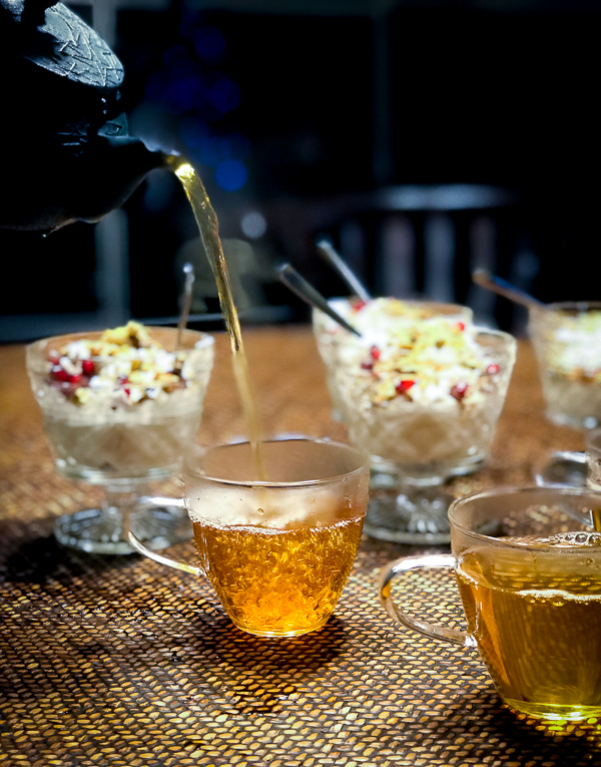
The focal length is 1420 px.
max dimension of the glass dessert bowl seen at (422, 414) = 4.8 in.
the footed dessert glass seen at (121, 425) longest dimension = 4.6 in.
viewer distance to the glass dessert bowl seen at (422, 414) = 29.4 in.
width (the footed dessert glass seen at (121, 425)) = 3.1 in.
